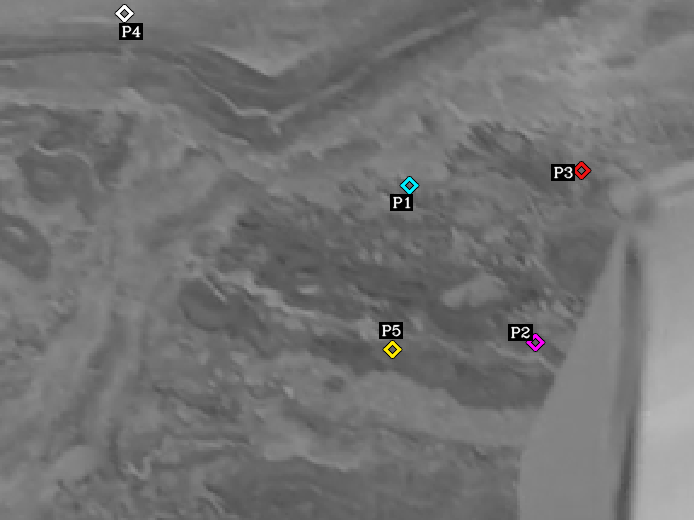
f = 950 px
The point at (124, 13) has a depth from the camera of 28 cm.
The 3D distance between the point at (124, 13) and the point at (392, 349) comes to 12 cm.
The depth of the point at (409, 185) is 26 cm.
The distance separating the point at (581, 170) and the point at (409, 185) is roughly 5 cm.
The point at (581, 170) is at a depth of 26 cm.
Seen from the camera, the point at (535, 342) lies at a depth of 23 cm.
